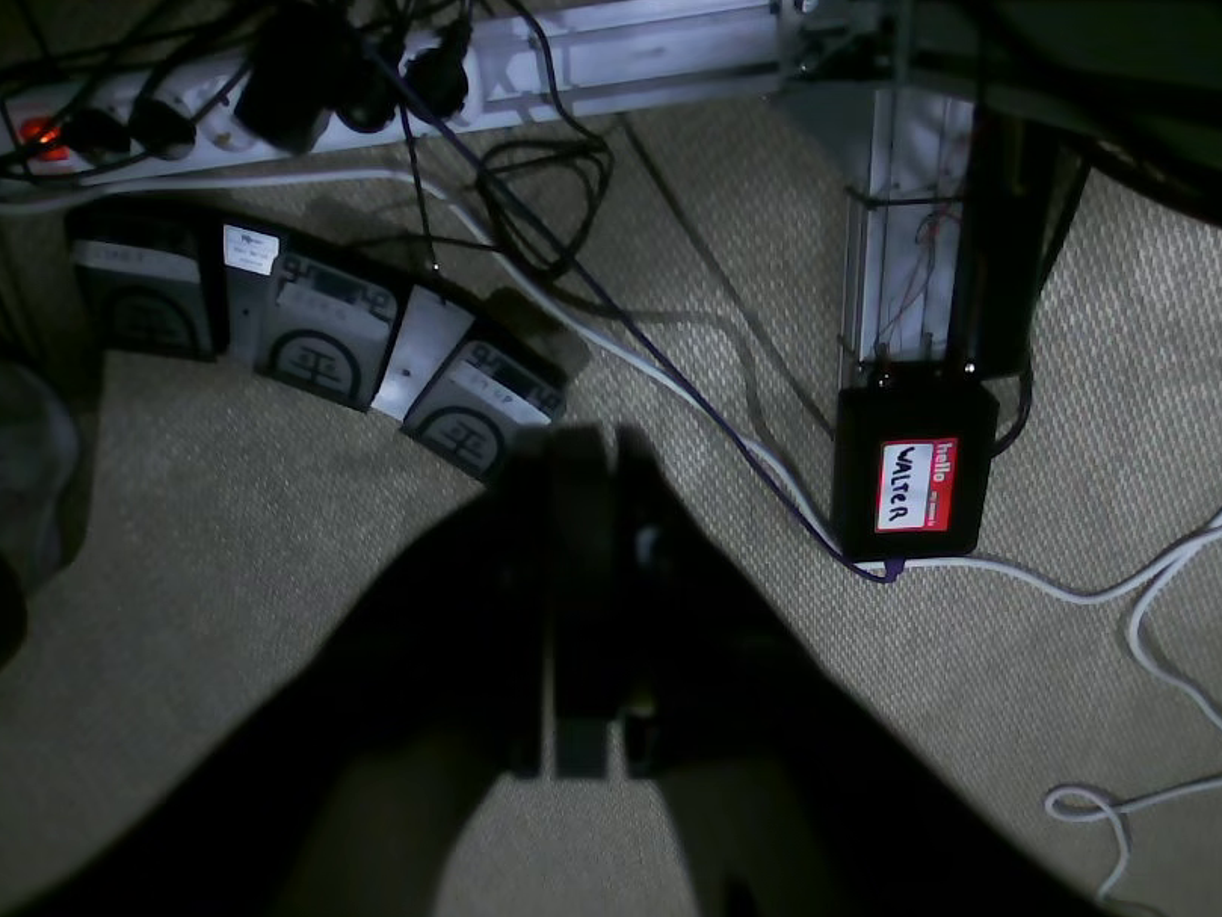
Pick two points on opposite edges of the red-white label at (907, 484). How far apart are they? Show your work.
Actual size ≈ 5.5 cm
Opposite edges: (880, 483), (954, 486)
Size in the image = √((954 − 880)² + (486 − 483)²) = 74 px
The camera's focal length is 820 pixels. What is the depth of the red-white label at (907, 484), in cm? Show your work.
Distance = focal length × actual size ÷ size in the image = 820 × 5.5 ÷ 74 = 60.9 cm
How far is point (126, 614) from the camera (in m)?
0.848
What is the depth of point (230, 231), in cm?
61.1
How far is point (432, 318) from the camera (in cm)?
63.5
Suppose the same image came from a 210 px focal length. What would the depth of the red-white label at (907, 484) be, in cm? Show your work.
Distance = focal length × actual size ÷ size in the image = 210 × 5.5 ÷ 74 = 15.6 cm
